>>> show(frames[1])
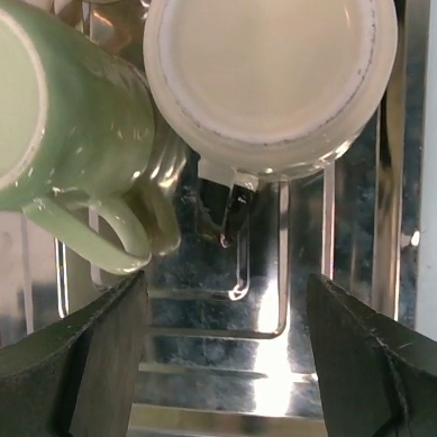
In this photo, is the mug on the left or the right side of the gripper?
left
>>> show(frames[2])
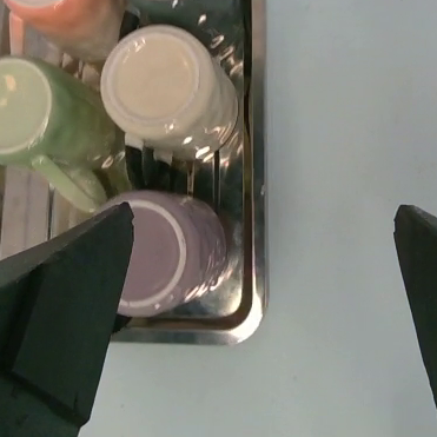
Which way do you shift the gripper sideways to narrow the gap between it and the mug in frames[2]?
left
